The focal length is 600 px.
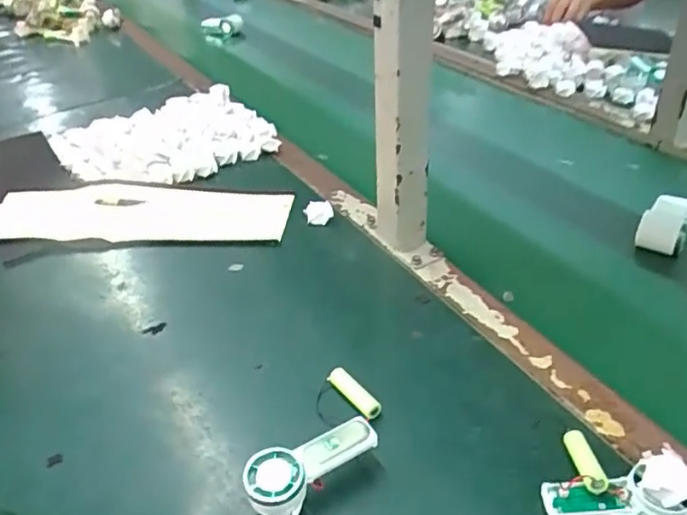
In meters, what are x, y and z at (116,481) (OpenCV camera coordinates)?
(-0.170, 0.168, 0.452)

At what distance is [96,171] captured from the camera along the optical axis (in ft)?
2.843

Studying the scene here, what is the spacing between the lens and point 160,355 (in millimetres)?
572

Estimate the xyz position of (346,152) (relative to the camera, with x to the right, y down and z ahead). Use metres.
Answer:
(0.005, -0.202, 1.154)

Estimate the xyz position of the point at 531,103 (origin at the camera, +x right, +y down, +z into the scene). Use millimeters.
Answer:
(303, -249, 971)

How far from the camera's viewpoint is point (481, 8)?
111.5cm

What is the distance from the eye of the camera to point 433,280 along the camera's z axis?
2.000ft

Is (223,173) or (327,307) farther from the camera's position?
(223,173)

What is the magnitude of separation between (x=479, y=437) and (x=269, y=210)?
1.383ft

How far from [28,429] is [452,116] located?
823 millimetres

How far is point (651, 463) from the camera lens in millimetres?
391

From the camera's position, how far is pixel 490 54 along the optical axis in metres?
1.121

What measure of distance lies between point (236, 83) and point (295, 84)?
0.917 ft

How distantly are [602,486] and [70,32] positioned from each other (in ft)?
5.595

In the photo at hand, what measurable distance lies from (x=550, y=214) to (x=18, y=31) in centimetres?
161.7

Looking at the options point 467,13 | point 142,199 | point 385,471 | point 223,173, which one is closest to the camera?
point 385,471

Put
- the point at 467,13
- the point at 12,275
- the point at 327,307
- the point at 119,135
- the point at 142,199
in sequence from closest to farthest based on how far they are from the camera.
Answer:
the point at 327,307, the point at 12,275, the point at 142,199, the point at 119,135, the point at 467,13

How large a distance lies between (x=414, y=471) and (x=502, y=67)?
0.774 metres

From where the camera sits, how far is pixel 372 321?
0.565 metres

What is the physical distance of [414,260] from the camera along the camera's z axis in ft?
2.068

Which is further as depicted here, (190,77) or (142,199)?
(190,77)

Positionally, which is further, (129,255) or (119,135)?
(119,135)

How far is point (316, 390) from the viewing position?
0.501 metres
